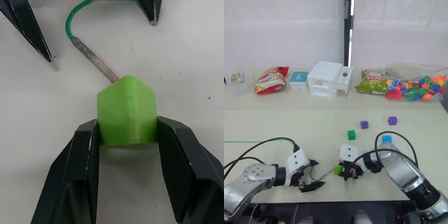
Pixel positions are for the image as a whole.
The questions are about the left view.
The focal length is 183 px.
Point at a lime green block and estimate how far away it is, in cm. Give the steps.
Position in the image: (126, 112)
Edge pixels: (124, 76), (129, 144)
Span in the image = √((129 − 124)² + (144 − 76)²) = 68 px
Real span ≈ 2.9 cm
Distance = focal length × real span / span in the image = 183 × 2.9 / 68 = 7.8 cm
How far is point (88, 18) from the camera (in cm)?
12.8
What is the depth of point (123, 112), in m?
0.078
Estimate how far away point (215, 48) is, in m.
0.115
